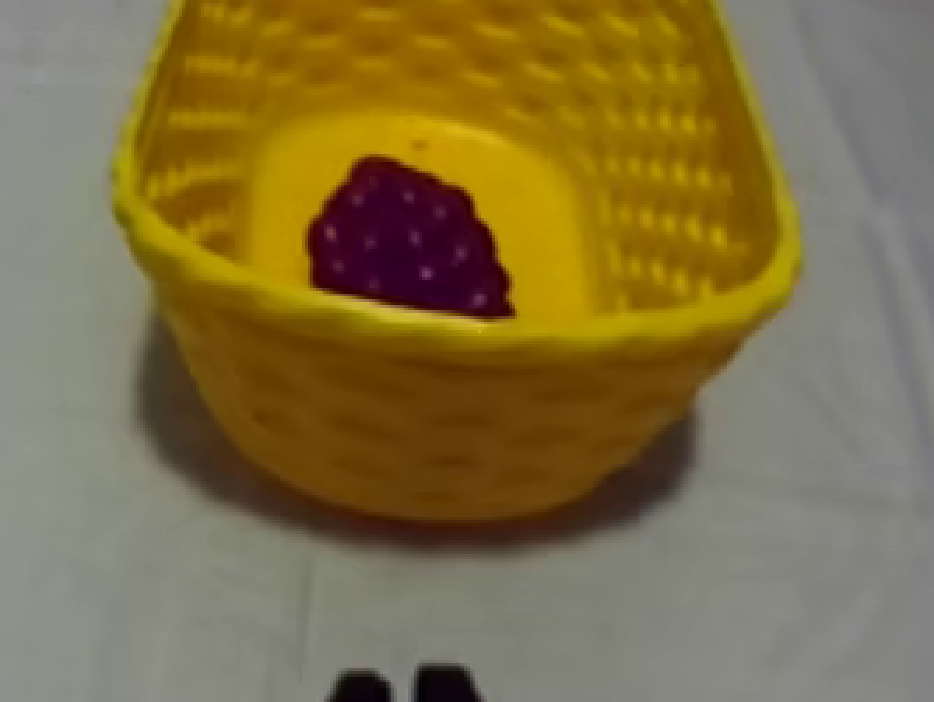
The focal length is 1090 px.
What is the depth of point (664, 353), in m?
0.24
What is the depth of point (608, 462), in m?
0.30
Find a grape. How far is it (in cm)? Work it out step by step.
Position in the image: (412, 233)
Opposite edges: (317, 216), (495, 252)
Size in pixels = sqrt((495 - 317)^2 + (252 - 216)^2) = 182 px
True size: about 5.7 cm
Distance from the camera = focal length * true size / size in pixels = 1090 * 5.7 / 182 = 34.1 cm
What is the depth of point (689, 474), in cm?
34.8
